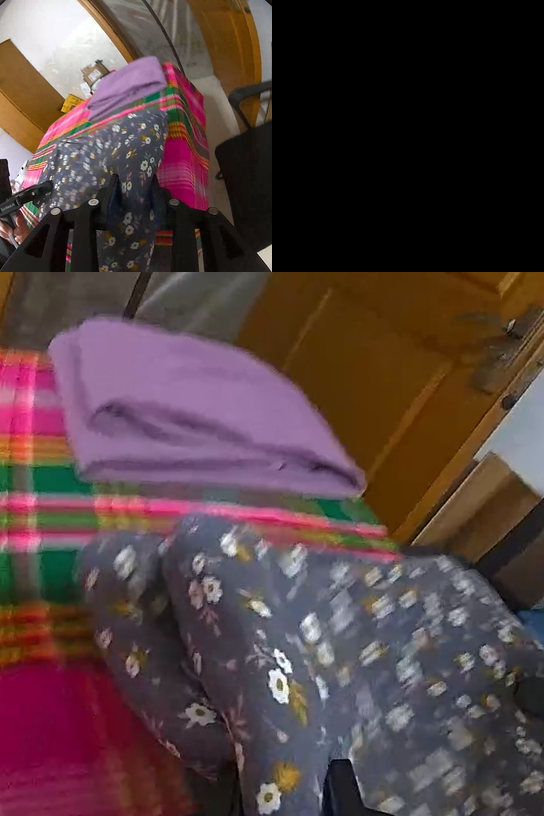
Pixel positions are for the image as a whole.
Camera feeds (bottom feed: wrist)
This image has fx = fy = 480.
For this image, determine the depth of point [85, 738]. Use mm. 138
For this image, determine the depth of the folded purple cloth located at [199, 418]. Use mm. 296
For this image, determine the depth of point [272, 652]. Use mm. 124
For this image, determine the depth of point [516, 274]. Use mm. 649
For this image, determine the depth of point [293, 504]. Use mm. 322
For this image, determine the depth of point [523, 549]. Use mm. 733
